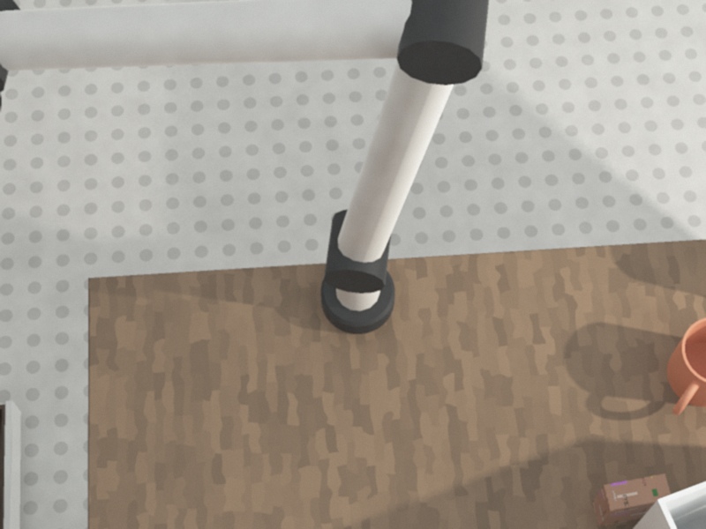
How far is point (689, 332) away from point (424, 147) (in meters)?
0.51

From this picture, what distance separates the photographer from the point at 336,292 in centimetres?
172.2

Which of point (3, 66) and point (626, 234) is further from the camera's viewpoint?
point (626, 234)

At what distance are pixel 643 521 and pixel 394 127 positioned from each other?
53.4cm

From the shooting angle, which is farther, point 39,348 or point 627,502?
point 39,348

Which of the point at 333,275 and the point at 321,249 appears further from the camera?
the point at 321,249

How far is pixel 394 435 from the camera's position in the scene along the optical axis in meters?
1.70

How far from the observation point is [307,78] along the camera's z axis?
278.0 cm

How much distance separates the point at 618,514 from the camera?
160.6cm

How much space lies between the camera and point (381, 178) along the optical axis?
4.531 ft

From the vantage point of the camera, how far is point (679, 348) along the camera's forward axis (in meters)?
1.67

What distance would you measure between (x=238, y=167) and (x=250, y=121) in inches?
3.94

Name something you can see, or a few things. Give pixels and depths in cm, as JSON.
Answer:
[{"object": "box", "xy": [628, 499], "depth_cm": 158.3}]

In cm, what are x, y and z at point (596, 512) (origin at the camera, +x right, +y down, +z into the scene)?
(28.1, 28.8, 165.4)

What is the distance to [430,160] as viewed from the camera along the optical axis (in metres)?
2.71

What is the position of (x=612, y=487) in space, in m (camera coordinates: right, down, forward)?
(0.288, 0.248, 1.588)

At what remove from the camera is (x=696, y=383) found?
5.387 feet

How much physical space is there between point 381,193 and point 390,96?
16.9 centimetres
